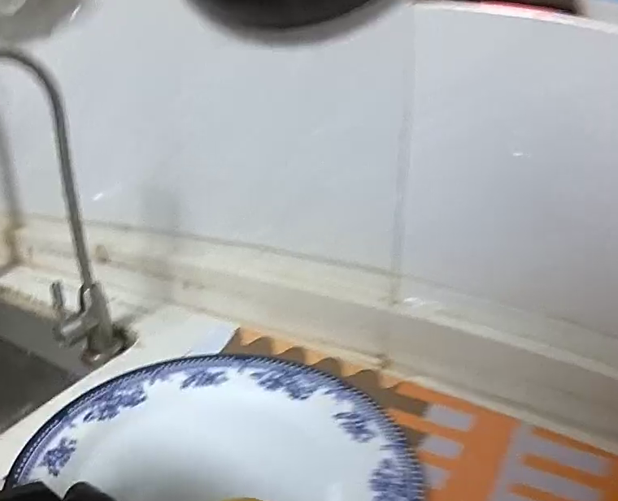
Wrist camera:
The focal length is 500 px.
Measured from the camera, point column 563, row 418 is 28 centimetres away.
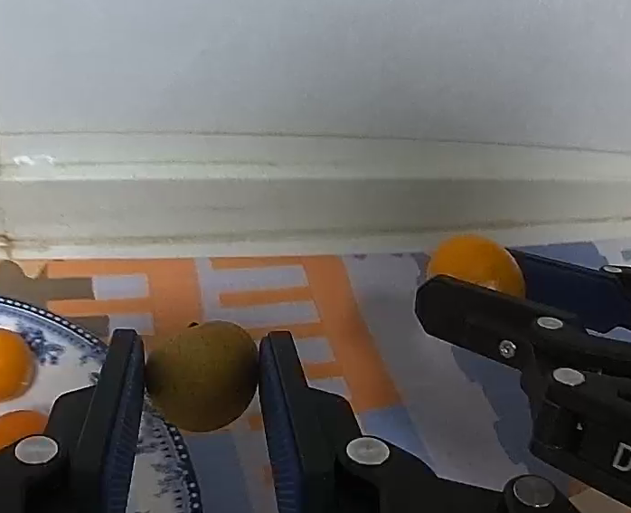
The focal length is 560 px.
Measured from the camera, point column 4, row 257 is 26 centimetres away.
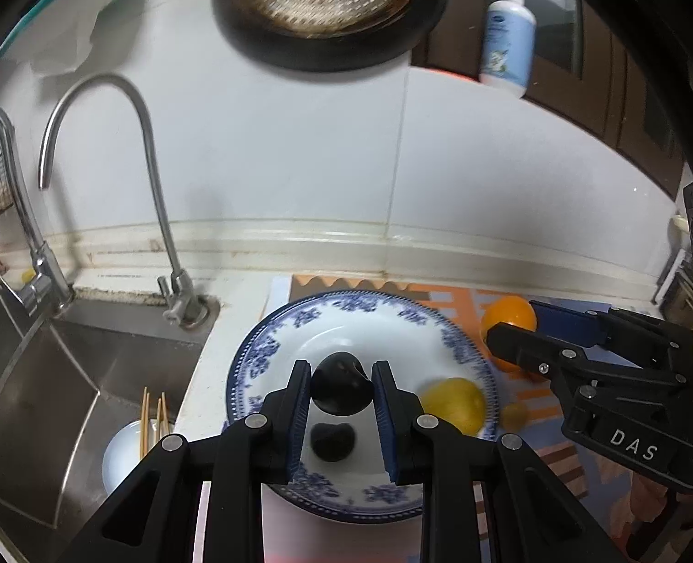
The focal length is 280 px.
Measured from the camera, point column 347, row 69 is 21 centimetres away.
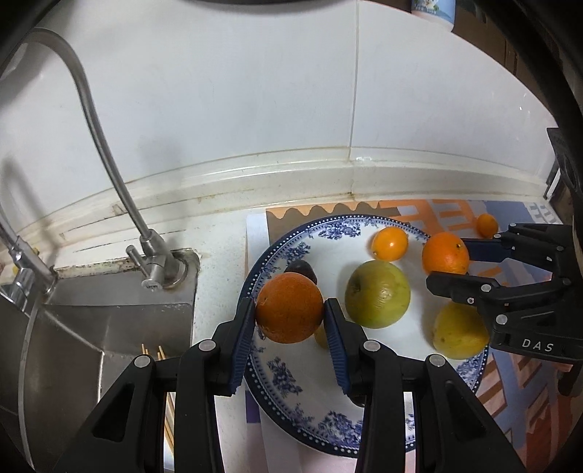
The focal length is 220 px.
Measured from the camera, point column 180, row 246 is 23 centimetres away.
